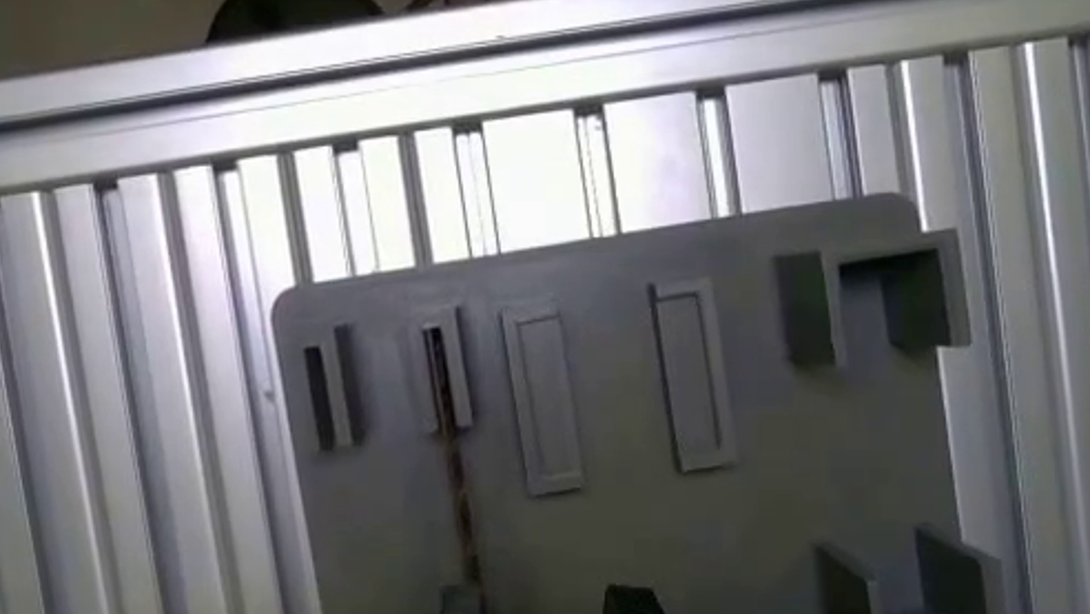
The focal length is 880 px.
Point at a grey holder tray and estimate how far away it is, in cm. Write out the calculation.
Position in the image: (698, 408)
Edge pixels: (321, 587), (950, 485)
Span in pixels = sqrt((950 - 321)^2 + (587 - 485)^2) = 637 px
True span: about 20.5 cm
Depth = focal length * true span / span in pixels = 880 * 20.5 / 637 = 28.3 cm
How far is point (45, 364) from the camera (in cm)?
28.8
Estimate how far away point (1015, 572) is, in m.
0.286
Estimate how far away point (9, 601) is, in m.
0.291
